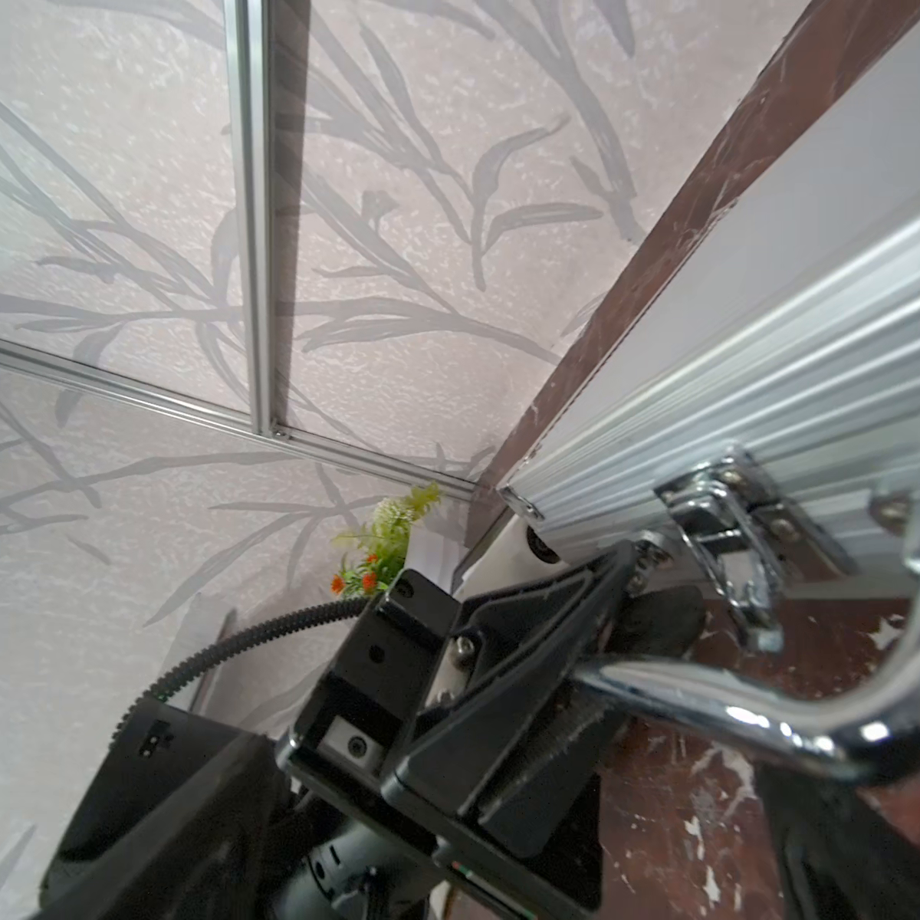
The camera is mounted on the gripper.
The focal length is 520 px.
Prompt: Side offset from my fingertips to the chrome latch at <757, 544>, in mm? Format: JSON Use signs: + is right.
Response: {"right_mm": 53}

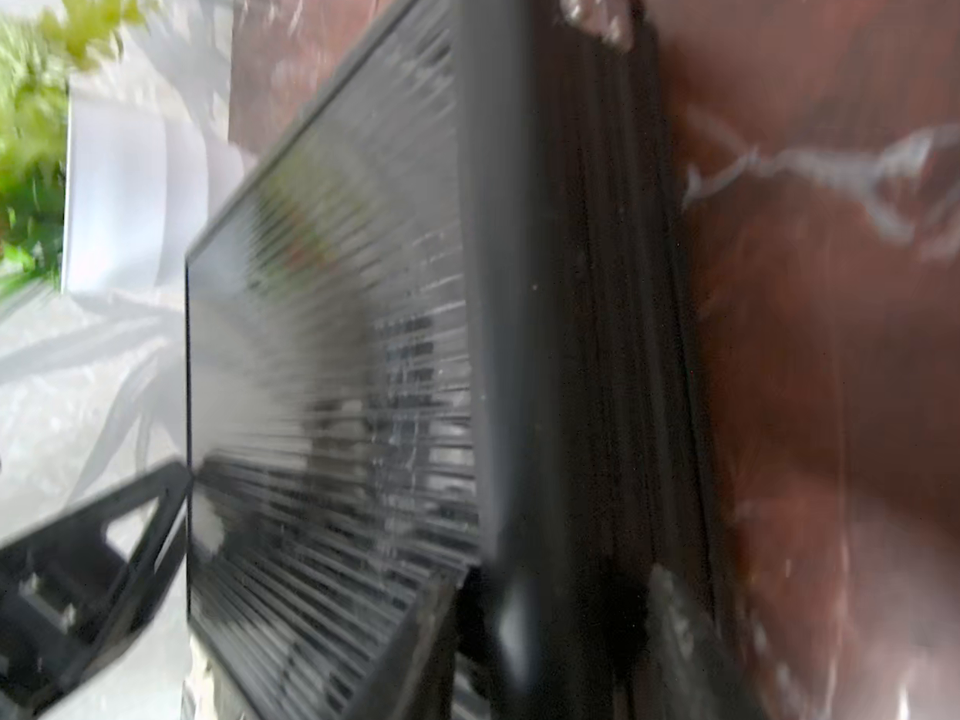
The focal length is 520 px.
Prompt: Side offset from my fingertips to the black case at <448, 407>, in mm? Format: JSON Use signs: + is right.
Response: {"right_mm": -20}

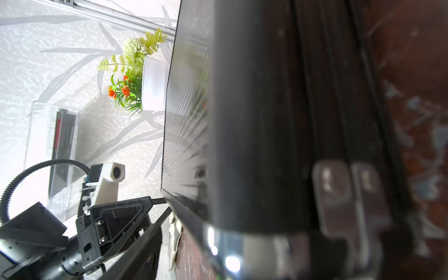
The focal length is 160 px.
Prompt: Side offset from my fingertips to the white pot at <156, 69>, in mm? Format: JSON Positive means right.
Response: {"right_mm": -152}

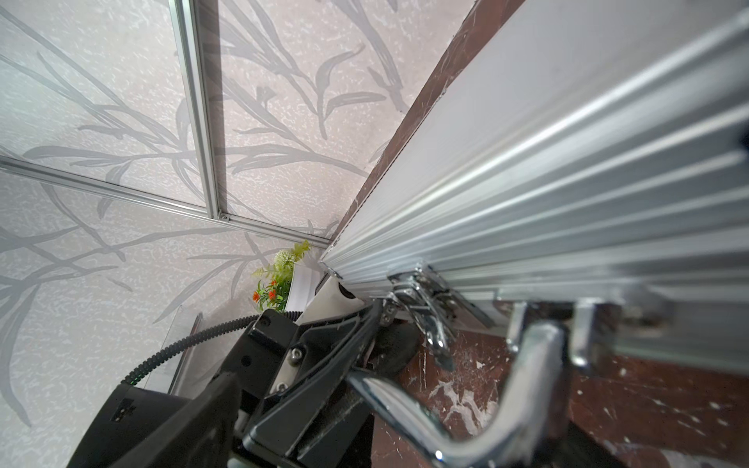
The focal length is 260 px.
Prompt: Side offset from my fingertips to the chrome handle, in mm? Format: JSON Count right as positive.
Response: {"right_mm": 33}

